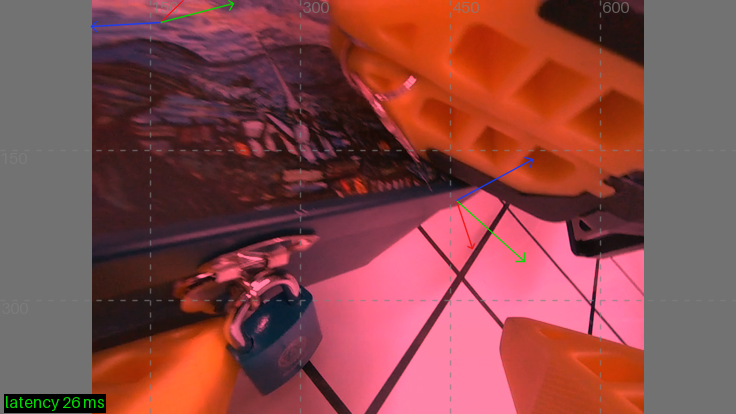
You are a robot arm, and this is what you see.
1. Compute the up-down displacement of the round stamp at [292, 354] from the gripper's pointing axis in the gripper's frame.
Down by 0.4 centimeters
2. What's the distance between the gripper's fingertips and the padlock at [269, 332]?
About 2.8 centimeters
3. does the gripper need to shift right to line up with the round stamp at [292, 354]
No
